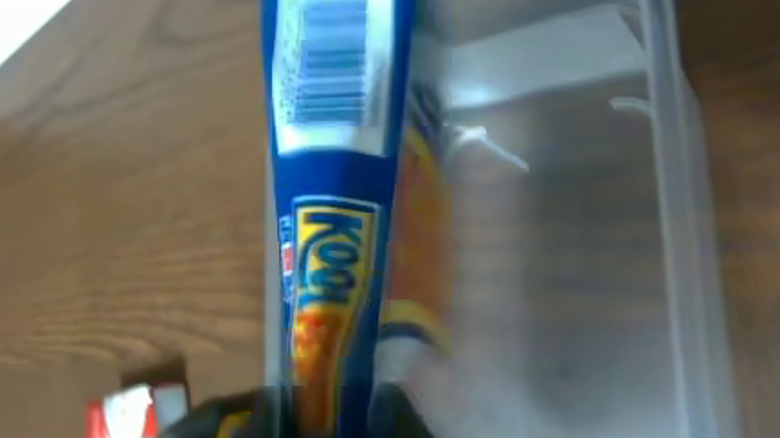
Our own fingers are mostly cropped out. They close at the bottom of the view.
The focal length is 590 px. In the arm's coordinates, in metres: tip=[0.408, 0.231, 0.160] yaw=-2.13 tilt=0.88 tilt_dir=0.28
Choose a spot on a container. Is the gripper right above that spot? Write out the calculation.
Container: at (575, 402)
Spot straight below the gripper: (633, 350)
Error right in the picture ≈ -0.022 m
Error up in the picture ≈ -0.021 m
Picture right, in the arm's axes = (cos(yaw), sin(yaw)) = (cos(-2.13), sin(-2.13)) = (-0.531, -0.848)
Picture up, in the arm's axes = (-sin(yaw), cos(yaw)) = (0.848, -0.531)
Move = error right × picture right + error up × picture up = -0.022 × (-0.531, -0.848) + (-0.021) × (0.848, -0.531) = (-0.006, 0.030) m
New position = tip + move = (0.408, 0.231) + (-0.006, 0.030) = (0.402, 0.261) m
Distance to move = √((-0.006)² + 0.030²) = 0.031 m
Lined up (within 0.02 m)? 0.031 ≥ 0.02, so no
